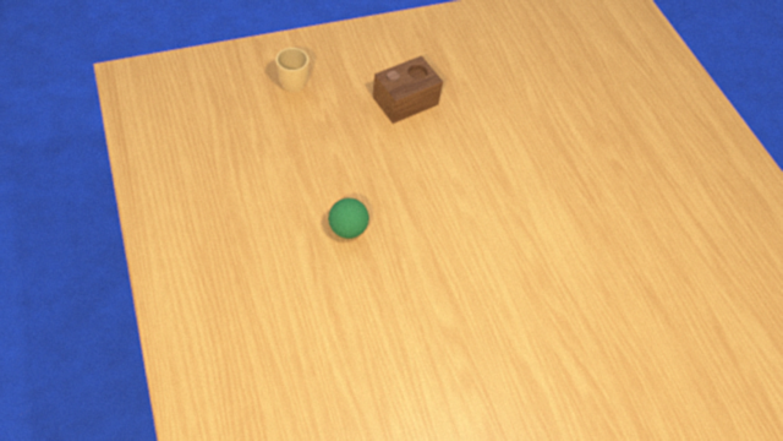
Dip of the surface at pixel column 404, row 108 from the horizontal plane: 90 degrees
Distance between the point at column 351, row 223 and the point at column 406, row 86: 26 centimeters
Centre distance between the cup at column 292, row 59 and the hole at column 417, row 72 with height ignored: 19 centimeters
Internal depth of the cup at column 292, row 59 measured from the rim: 5 centimeters
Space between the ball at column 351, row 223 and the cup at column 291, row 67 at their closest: 23 centimeters
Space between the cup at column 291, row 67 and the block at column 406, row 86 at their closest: 10 centimeters
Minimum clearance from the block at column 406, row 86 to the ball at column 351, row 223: 18 centimeters
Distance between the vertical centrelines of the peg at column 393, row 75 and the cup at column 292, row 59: 16 centimeters
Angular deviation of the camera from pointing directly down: 33 degrees
